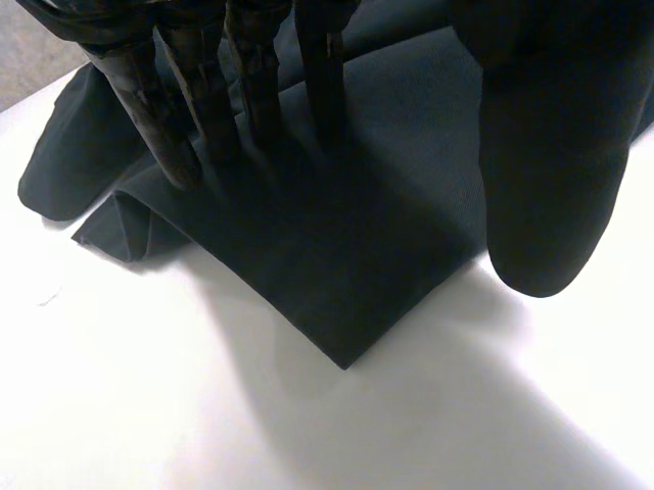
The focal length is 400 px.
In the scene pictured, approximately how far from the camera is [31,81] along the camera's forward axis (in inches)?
24.07

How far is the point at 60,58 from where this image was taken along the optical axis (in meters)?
0.616

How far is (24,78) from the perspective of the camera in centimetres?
60.6

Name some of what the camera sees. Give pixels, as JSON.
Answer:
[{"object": "cloth", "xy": [337, 256]}]

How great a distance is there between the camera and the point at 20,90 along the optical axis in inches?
24.04

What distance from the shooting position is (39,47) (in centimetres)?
59.7
